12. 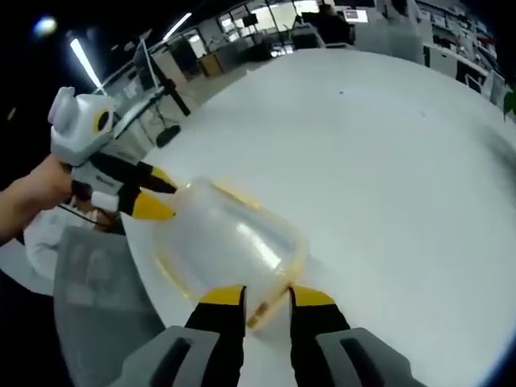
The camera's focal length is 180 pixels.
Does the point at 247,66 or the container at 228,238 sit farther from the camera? The point at 247,66
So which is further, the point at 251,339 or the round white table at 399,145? The round white table at 399,145
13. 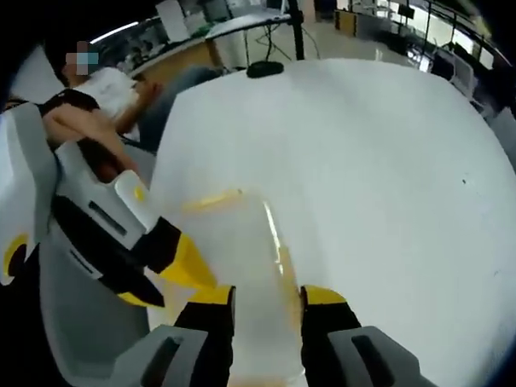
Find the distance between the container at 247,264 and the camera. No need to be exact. Roughly 8 inches
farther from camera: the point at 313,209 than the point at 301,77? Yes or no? No
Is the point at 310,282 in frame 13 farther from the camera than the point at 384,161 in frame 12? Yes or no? No
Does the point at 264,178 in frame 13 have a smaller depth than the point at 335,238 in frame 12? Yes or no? No
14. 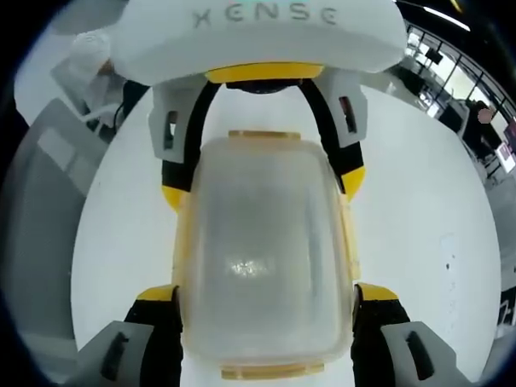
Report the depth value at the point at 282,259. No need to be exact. Roughly 6 inches
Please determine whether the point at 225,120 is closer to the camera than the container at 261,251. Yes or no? No
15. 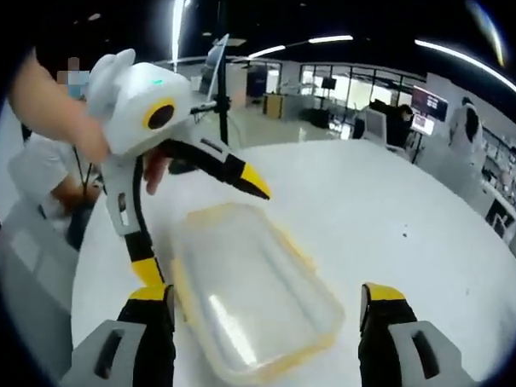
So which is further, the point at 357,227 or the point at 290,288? The point at 357,227
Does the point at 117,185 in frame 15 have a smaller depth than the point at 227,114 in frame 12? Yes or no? Yes
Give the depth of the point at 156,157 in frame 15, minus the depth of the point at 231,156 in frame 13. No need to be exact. -4 inches
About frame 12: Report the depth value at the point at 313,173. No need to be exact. Roughly 10 inches
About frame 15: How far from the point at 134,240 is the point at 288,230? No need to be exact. Roughly 9 inches
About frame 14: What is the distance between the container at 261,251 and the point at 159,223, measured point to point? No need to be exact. Roughly 5 inches
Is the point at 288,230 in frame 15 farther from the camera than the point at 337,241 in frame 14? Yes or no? Yes
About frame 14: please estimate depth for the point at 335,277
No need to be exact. Roughly 6 inches
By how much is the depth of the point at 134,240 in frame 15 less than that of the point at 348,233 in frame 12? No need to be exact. 3 inches
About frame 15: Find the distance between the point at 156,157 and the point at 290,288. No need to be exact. Roughly 9 inches
